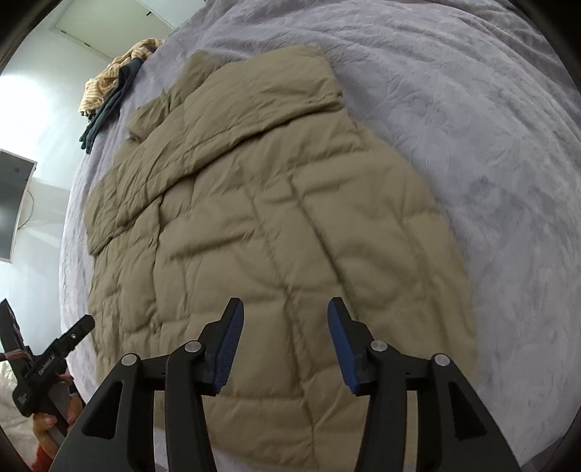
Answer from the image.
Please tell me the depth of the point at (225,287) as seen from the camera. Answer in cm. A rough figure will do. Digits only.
17

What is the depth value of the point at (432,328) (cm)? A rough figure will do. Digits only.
11

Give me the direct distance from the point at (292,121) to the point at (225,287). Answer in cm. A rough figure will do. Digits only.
16

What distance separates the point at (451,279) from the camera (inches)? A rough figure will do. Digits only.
4

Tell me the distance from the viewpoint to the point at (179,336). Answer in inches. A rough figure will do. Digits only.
7

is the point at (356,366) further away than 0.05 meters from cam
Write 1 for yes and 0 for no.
1

